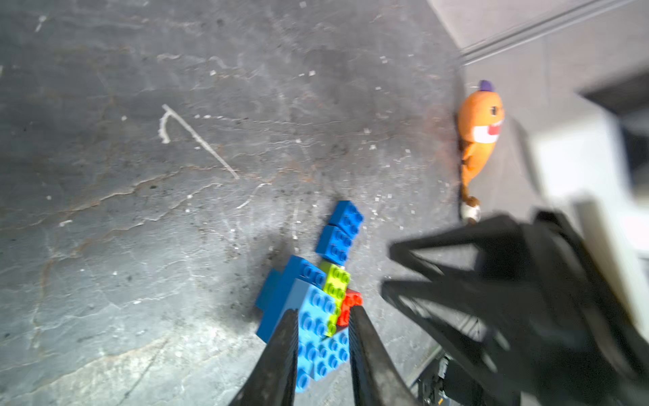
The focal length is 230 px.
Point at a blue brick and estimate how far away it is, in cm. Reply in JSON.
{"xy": [345, 219], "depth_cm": 25.5}
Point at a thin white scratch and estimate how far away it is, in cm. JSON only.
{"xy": [260, 185], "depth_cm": 20.7}
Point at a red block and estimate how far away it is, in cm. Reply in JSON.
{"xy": [352, 296], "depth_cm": 26.2}
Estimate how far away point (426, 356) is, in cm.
43.5
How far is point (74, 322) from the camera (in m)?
0.126
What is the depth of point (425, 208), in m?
0.450
